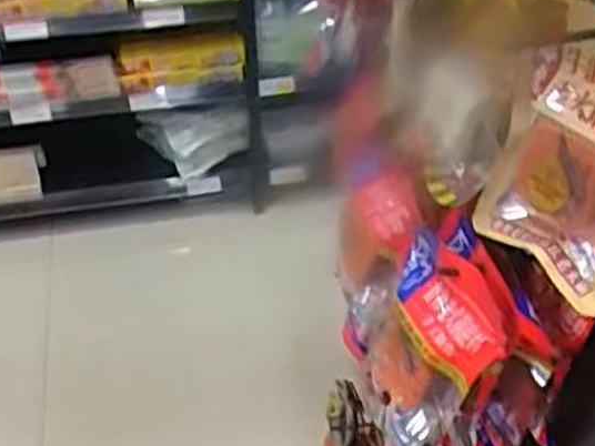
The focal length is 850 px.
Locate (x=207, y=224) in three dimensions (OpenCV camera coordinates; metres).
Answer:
(-0.233, 0.004, 2.179)

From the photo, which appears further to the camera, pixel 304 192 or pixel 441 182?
pixel 304 192

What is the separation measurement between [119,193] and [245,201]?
33.9 centimetres

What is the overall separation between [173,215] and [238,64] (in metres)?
0.430

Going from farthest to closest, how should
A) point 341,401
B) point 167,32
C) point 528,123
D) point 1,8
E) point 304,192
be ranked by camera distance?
point 304,192 > point 167,32 > point 1,8 > point 341,401 > point 528,123

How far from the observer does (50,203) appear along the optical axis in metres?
2.061

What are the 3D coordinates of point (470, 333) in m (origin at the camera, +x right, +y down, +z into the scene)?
(0.114, 0.073, 0.564)

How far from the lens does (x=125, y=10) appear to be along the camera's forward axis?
68.50 inches

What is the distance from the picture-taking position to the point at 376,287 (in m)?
0.698

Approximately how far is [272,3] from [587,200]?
1.426 m

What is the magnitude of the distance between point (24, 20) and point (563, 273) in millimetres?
1379

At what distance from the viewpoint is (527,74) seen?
513 mm

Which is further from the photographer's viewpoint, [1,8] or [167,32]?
[167,32]

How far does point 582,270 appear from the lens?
525 millimetres

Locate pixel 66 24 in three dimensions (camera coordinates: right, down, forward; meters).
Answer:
(-0.460, -0.394, 1.671)

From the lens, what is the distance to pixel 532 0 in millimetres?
506

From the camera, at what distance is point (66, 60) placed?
1.794m

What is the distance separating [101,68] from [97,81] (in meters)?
0.049

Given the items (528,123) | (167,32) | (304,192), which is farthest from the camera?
(304,192)

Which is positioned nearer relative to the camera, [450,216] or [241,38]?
[450,216]

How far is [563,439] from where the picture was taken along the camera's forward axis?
66.0cm

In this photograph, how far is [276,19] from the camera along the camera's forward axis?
6.215 ft

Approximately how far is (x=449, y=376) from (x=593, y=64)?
8.86 inches
